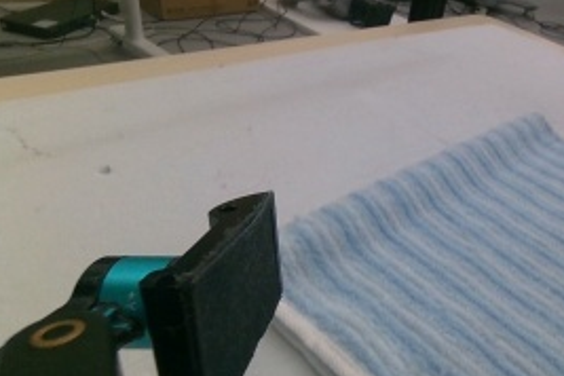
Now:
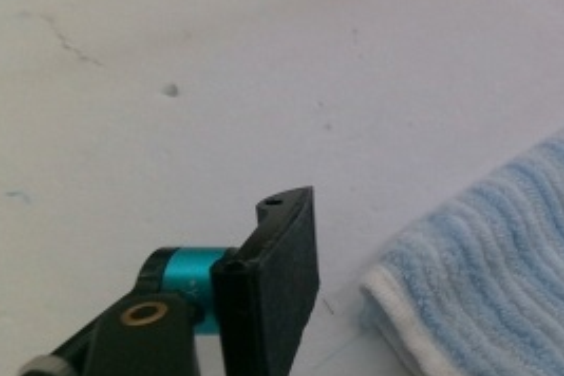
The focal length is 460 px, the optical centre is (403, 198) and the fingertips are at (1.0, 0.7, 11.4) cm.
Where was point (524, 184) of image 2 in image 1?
[355, 203]
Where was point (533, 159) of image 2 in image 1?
[363, 189]
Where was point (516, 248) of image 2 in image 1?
[347, 241]
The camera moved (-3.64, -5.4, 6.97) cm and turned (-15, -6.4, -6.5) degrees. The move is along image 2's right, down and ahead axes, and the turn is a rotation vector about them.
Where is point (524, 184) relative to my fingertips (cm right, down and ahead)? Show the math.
Match in image 1: (355, 203)
Lens distortion: small
Without the rotation = (355, 203) rotated by (15, 6.4, 6.5) degrees = (413, 78)
Disparity in x = 413 - 524 = -111 px
Pixels from centre = 413 - 403 = 10 px
Depth = (focal length * move right - pixels from centre * move ahead) / disparity = (460 * (-3.64) - 10 * 6.97) / (-111) = (-1674.4 - 69.7) / (-111) = -1744.1 / (-111) = 15.7 cm
Right of the camera = (x - centre x) * depth / focal length = (524 - 403) * 15.7 / 460 = 4.1 cm
Down from the camera = (y - centre y) * depth / focal length = (184 - 198) * 15.7 / 460 = -0.5 cm
From the fingertips = (right, down, depth) - fingertips = (4.1, -0.5, 15.7) - (1.0, 0.7, 11.4) = (3.1, -1.2, 4.3) cm
Would the fingertips close on that exact spot? no
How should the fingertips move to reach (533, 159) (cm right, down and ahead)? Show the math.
Match in image 1: (363, 189)
Lens distortion: small
Without the rotation = (363, 189) rotated by (15, 6.4, 6.5) degrees = (422, 64)
Disparity in x = 422 - 533 = -111 px
Pixels from centre = 422 - 403 = 19 px
Depth = (focal length * move right - pixels from centre * move ahead) / disparity = (460 * (-3.64) - 19 * 6.97) / (-111) = (-1674.4 - 132.43) / (-111) = -1806.83 / (-111) = 16.3 cm
Right of the camera = (x - centre x) * depth / focal length = (533 - 403) * 16.3 / 460 = 4.6 cm
Down from the camera = (y - centre y) * depth / focal length = (159 - 198) * 16.3 / 460 = -1.4 cm
From the fingertips = (right, down, depth) - fingertips = (4.6, -1.4, 16.3) - (1.0, 0.7, 11.4) = (3.6, -2.1, 4.9) cm
Would the fingertips close on that exact spot? no
